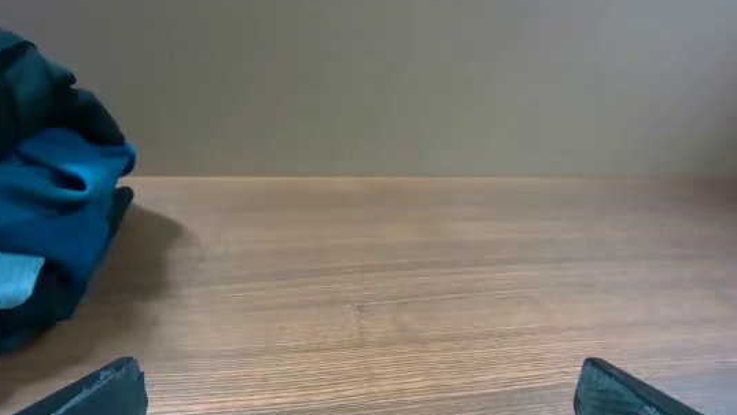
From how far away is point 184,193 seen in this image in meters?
0.549

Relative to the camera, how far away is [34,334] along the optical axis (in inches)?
12.51

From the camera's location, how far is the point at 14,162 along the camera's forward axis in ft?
0.979

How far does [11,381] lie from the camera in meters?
0.287

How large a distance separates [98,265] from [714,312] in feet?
1.910

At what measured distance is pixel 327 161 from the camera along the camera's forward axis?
61.8 cm

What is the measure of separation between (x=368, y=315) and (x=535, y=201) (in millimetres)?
345

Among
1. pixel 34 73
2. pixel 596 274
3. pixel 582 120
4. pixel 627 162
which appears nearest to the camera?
pixel 34 73

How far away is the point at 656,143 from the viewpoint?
2.292 ft

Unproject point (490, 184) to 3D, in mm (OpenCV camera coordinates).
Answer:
(177, -32, 649)

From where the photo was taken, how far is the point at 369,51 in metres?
0.551

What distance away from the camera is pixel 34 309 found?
29.1cm

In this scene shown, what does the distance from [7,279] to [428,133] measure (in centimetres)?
48.9

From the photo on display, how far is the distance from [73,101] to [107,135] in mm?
43

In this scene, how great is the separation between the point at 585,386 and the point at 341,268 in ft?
1.148

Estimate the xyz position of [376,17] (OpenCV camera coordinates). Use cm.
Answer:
(0.9, -22.4, 53.2)

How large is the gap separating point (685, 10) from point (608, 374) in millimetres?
694

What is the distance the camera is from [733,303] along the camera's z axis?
17.22 inches

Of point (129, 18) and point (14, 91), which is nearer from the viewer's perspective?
point (14, 91)

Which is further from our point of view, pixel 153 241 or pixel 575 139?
pixel 575 139

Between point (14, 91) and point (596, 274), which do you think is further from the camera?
point (596, 274)

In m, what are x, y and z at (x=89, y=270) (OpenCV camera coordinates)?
(-0.221, 0.050, 0.348)

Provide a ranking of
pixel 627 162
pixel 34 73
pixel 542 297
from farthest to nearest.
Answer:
pixel 627 162 > pixel 542 297 > pixel 34 73
